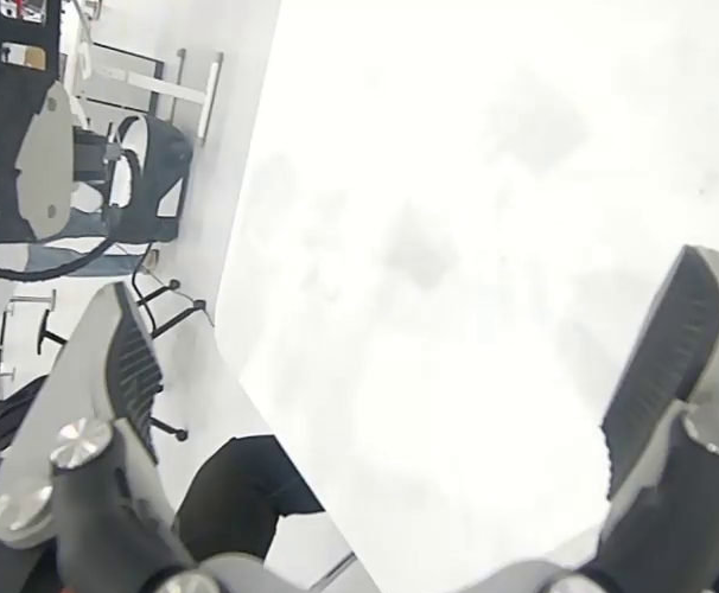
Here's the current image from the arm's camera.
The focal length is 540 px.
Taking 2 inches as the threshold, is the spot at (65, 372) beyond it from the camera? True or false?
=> true
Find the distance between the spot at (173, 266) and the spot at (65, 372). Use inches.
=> Close to 120.9 inches.
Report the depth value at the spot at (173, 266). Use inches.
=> Approximately 118.3 inches.
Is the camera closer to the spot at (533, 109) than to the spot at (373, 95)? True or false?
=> true
